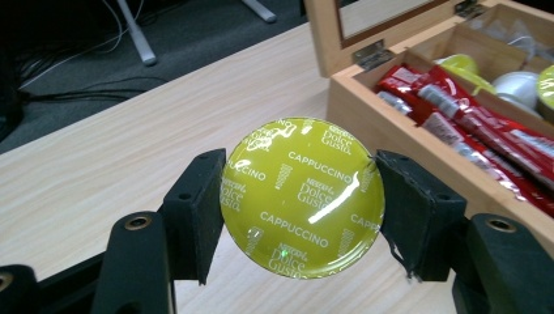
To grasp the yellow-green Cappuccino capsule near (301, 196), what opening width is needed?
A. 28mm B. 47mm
B
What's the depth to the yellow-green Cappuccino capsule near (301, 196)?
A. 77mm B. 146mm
A
